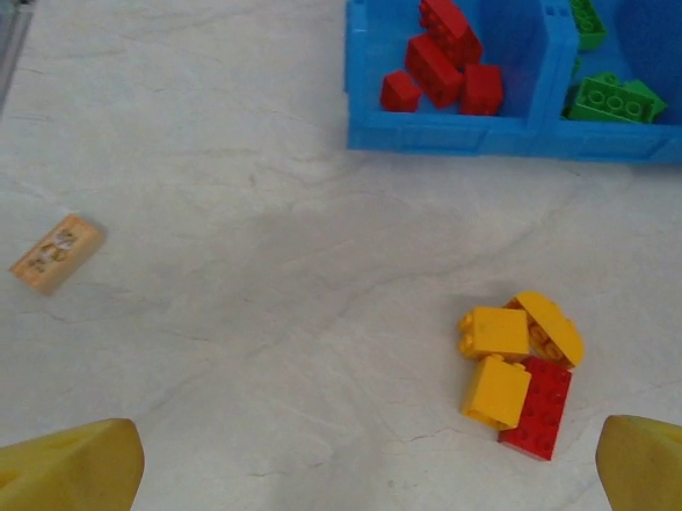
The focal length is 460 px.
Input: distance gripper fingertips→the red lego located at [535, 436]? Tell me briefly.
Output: Estimated at 0.249 m.
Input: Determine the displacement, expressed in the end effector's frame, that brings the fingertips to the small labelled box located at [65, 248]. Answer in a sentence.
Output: The gripper should go 0.224 m left, 0.061 m down and 0.244 m forward.
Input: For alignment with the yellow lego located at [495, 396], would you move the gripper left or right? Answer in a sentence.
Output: For the yellow lego located at [495, 396], it's right.
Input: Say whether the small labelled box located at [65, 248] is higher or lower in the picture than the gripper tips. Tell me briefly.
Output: In the picture, the small labelled box located at [65, 248] appears higher than the gripper tips.
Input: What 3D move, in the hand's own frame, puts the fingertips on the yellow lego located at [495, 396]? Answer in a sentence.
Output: The fingertips will meet the yellow lego located at [495, 396] after a gripper-frame move of 0.086 m right, 0.134 m down and 0.164 m forward.
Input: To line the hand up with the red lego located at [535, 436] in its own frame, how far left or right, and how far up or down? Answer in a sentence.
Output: To center the red lego located at [535, 436] on the tool axis, the gripper moves 0.113 m right and 0.159 m down.
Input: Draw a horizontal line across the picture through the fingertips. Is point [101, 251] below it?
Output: No.
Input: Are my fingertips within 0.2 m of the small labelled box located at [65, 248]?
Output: no
